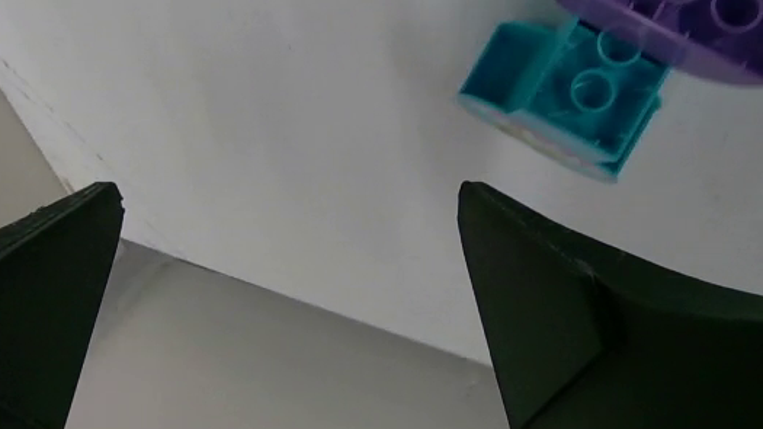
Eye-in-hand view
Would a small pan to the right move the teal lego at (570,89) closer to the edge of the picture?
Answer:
no
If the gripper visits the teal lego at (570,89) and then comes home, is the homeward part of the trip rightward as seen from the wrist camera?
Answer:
no
